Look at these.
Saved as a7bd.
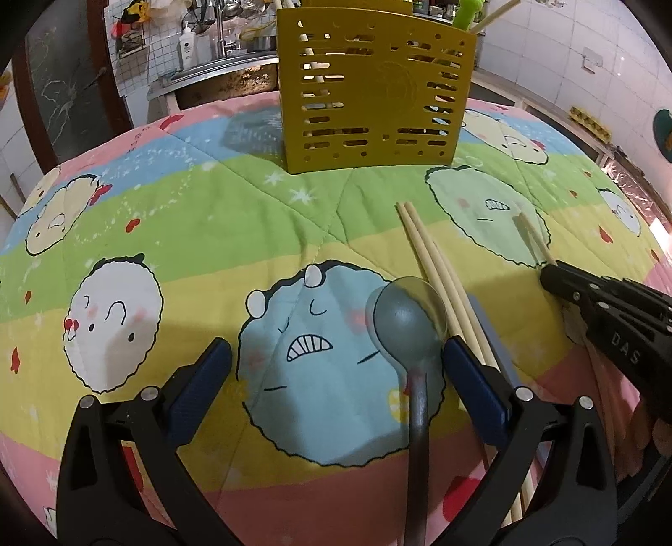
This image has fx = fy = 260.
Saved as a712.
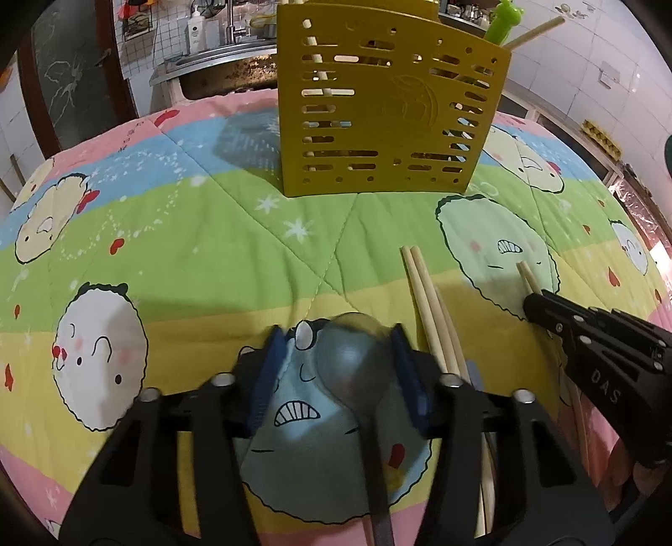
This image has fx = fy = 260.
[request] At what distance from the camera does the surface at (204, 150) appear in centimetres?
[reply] 19.6 cm
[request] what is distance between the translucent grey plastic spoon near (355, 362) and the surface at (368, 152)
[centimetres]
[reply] 12.6 cm
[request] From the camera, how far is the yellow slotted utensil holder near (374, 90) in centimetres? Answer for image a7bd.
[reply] 15.1 cm
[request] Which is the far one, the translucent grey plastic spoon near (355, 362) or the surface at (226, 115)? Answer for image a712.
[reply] the surface at (226, 115)
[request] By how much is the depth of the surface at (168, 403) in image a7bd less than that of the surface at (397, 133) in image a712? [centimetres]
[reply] 8.7 cm
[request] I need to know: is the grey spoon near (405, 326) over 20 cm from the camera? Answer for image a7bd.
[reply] no
